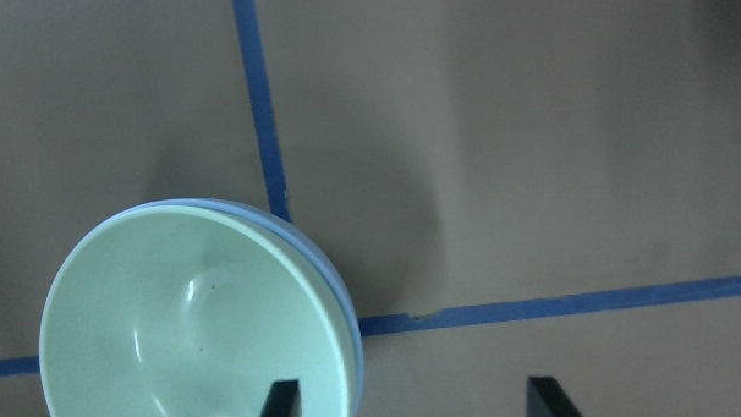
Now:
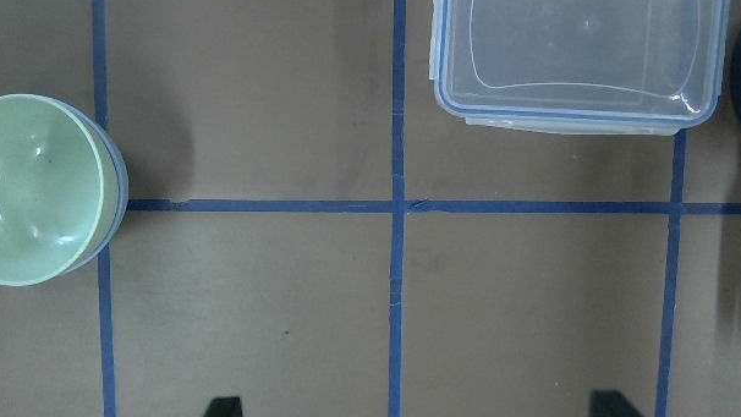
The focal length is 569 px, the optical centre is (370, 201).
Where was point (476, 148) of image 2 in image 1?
out of view
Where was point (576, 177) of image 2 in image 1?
out of view
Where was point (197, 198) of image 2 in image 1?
[455, 306]
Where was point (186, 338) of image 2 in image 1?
out of view
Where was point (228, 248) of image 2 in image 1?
[516, 380]
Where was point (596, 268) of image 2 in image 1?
out of view
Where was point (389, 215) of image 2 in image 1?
out of view
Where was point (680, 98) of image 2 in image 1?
out of view
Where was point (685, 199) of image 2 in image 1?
out of view
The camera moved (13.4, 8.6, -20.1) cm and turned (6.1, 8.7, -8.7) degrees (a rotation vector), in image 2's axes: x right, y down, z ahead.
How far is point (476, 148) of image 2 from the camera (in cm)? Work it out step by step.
In image 1: out of view, so can't triangulate
Estimated depth ≈ 47.5 cm
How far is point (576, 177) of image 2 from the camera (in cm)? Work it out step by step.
In image 1: out of view, so can't triangulate
Estimated depth ≈ 48.0 cm
